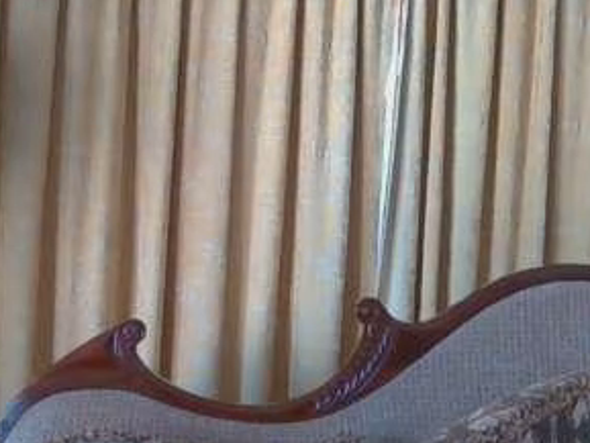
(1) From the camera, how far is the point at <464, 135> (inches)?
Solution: 100.8 in
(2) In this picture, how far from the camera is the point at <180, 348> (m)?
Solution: 2.380 m
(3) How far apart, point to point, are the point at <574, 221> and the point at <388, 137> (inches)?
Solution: 25.9 in
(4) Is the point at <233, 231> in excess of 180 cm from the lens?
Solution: yep
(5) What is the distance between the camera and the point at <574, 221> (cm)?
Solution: 261.2 cm
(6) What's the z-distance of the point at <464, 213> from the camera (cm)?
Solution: 255.7 cm
